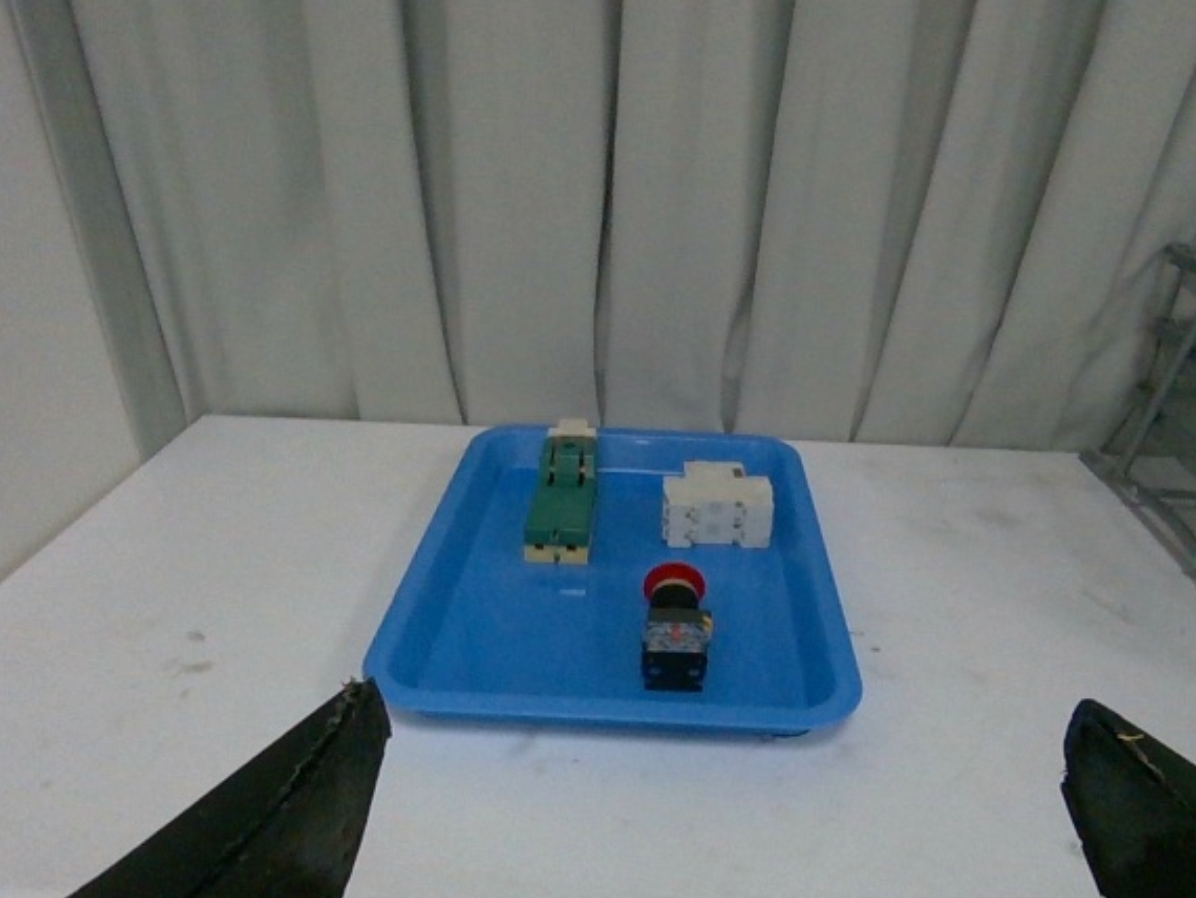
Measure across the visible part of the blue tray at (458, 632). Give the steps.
Real size ≈ 26.4 cm
Opposite edges: (412, 563), (835, 592)
Size in the image = sqrt((835 - 412)^2 + (592 - 563)^2) = 424 px
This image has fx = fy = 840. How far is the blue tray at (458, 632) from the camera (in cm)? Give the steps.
Distance = focal length * real size / size in the image = 840 * 26.4 / 424 = 52.3 cm
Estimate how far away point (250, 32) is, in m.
0.57
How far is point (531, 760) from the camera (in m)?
0.43
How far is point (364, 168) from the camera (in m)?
0.62
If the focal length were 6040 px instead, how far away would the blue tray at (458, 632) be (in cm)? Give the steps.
Distance = focal length * real size / size in the image = 6040 * 26.4 / 424 = 376.1 cm
